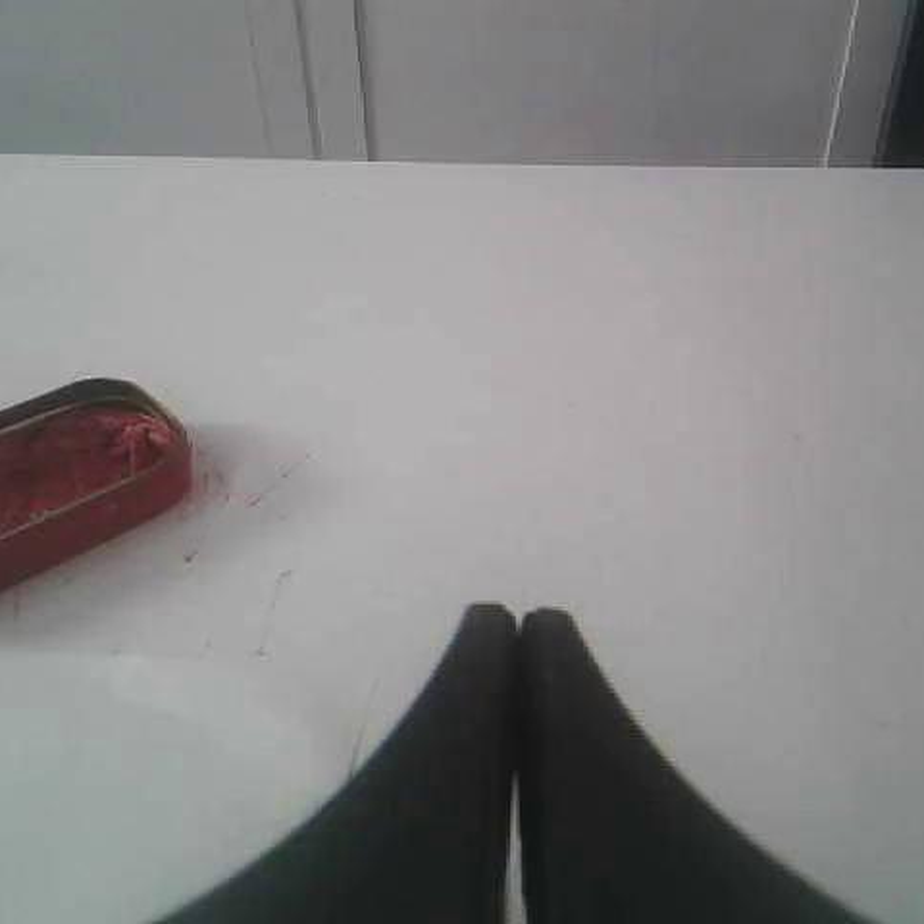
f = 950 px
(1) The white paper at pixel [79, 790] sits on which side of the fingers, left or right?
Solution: left
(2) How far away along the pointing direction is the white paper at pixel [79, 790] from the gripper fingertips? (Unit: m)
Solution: about 0.127 m
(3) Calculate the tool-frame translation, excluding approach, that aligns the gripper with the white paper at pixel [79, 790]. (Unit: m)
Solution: 0.129 m left and 0.125 m down
